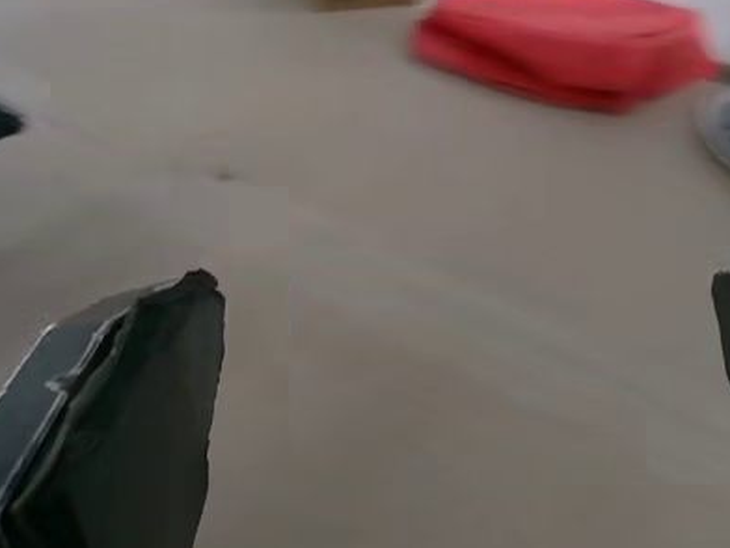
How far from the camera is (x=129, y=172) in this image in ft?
1.244

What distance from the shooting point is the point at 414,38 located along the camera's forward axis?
1.817ft

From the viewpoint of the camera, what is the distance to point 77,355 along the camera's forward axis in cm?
7.2

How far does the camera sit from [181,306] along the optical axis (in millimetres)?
86

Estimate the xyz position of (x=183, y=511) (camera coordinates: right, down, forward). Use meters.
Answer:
(-0.020, 0.026, 0.082)

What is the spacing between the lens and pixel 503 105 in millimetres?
489

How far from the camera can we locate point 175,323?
8.3 cm

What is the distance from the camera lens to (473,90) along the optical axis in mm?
505

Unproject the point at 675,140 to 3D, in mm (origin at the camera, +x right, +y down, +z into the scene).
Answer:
(207, -89, 470)

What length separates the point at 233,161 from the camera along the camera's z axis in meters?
0.399

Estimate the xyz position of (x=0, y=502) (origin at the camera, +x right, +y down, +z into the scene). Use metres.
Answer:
(-0.028, 0.018, 0.059)

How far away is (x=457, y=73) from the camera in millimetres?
527
